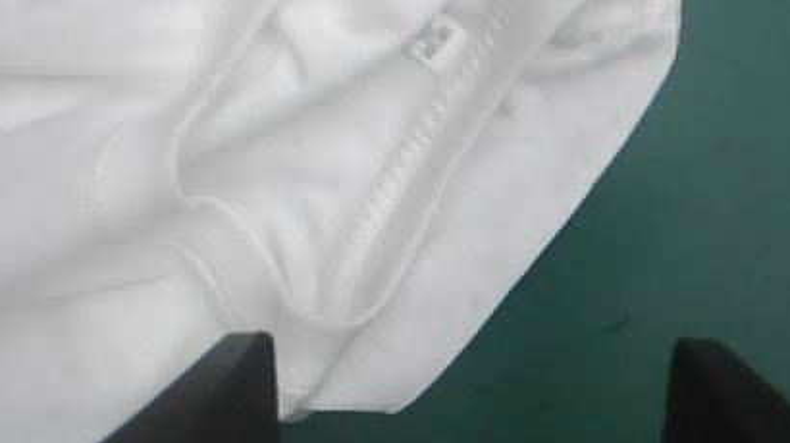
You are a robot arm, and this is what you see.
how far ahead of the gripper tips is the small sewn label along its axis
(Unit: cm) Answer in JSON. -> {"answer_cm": 15.4}
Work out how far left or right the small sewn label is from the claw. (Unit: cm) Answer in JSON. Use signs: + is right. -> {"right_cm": -0.8}
